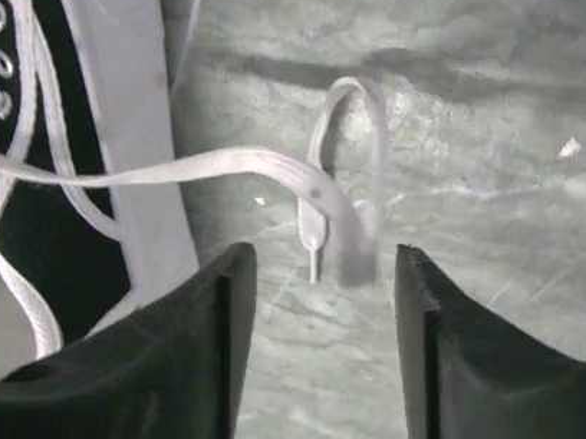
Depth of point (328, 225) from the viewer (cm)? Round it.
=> 23
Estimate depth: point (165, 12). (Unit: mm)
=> 220
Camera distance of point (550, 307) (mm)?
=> 201
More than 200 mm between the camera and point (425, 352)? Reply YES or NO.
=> NO.
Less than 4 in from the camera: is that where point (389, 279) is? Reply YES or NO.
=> NO.
